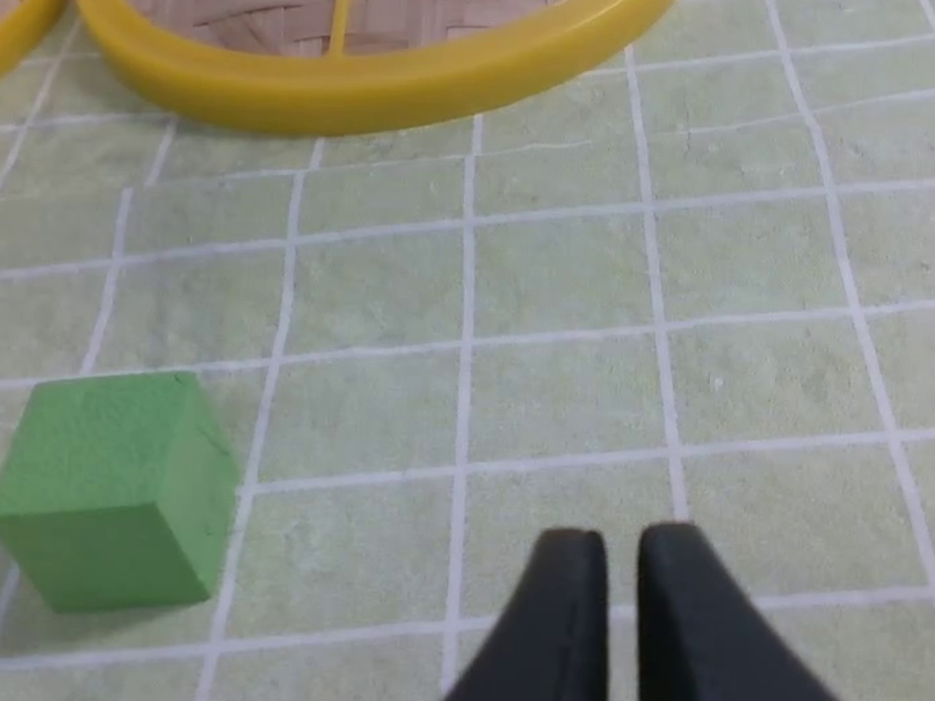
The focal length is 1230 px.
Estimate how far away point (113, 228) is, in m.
0.358
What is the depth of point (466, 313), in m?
0.320
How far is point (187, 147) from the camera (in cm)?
39.2
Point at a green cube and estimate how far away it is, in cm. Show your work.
Pixel: (109, 513)
Edges: (104, 377), (121, 607)
Span in pixels = √((121 - 104)² + (607 - 377)²) = 231 px
Real span ≈ 4.8 cm
Distance from the camera = focal length × real span / span in pixels = 1230 × 4.8 / 231 = 25.6 cm
